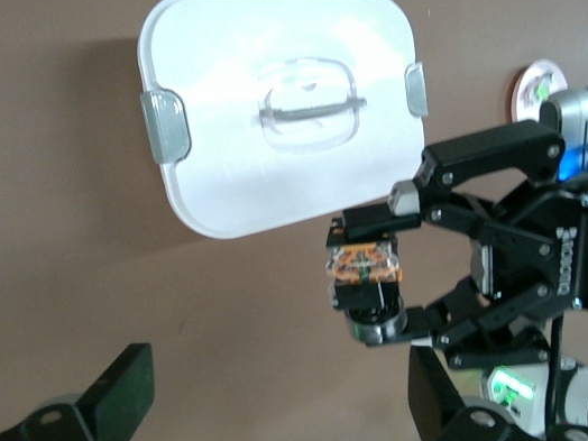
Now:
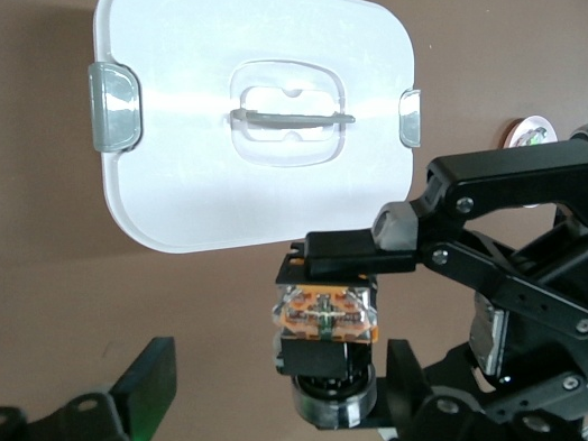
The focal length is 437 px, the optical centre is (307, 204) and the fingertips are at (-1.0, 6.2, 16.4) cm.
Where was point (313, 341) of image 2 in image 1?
[356, 284]
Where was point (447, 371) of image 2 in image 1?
[456, 298]
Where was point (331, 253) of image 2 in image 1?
[361, 222]
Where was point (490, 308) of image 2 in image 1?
[479, 245]
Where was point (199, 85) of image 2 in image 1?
[230, 95]
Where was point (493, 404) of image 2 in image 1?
[489, 313]
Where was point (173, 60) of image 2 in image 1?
[206, 77]
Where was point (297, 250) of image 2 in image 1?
[337, 223]
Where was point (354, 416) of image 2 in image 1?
[391, 334]
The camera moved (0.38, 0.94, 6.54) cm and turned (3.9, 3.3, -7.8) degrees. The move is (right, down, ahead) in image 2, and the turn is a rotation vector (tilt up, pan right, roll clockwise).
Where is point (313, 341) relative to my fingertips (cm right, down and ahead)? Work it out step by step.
Same point in image 1: (356, 284)
Lens distortion: small
With the camera's turn undone = (356, 284) rotated by (-3.9, -3.3, 7.8) degrees = (318, 319)
Disparity in y = 319 - 341 = -22 px
Pixels from centre = 319 - 204 = 115 px
Depth = (focal length * move down - pixels from centre * move ahead) / disparity = (437 * 0.94 - 115 * 6.54) / (-22) = (410.78 - 752.1) / (-22) = -341.32 / (-22) = 15.5 cm
Right of the camera = (x - centre x) * depth / focal length = (313 - 307) * 15.5 / 437 = 0.2 cm
Down from the camera = (y - centre y) * depth / focal length = (341 - 204) * 15.5 / 437 = 4.9 cm
From the fingertips = (right, down, depth) - fingertips = (0.2, 4.9, 15.5) - (-1.0, 6.2, 16.4) = (1.2, -1.3, -0.9) cm
Would the fingertips close on that exact spot? maybe
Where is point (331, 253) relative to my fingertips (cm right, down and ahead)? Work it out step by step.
Same point in image 1: (361, 222)
Lens distortion: small
With the camera's turn undone = (361, 222) rotated by (-3.9, -3.3, 7.8) degrees = (331, 257)
Disparity in y = 257 - 253 = 4 px, too small to triangulate
Depth ≈ 14.7 cm
Right of the camera = (x - centre x) * depth / focal length = (331 - 307) * 14.7 / 437 = 0.8 cm
Down from the camera = (y - centre y) * depth / focal length = (253 - 204) * 14.7 / 437 = 1.6 cm
From the fingertips = (right, down, depth) - fingertips = (0.8, 1.6, 14.7) - (-1.0, 6.2, 16.4) = (1.8, -4.6, -1.7) cm
Would the fingertips close on that exact spot? no
